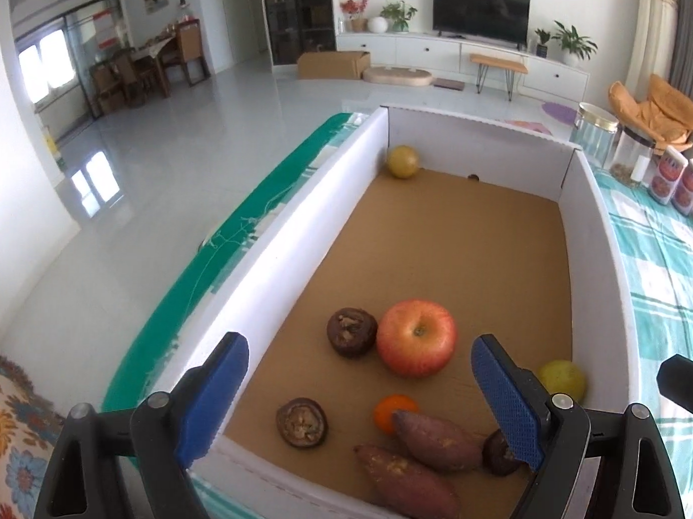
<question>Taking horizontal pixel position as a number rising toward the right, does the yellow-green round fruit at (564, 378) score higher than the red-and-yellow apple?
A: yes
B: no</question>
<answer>A</answer>
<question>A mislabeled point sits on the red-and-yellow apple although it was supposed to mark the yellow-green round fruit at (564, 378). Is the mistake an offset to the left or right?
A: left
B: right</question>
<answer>A</answer>
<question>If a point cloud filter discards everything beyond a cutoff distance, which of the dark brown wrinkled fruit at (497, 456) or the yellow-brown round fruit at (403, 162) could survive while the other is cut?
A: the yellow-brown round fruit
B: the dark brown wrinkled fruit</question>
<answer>B</answer>
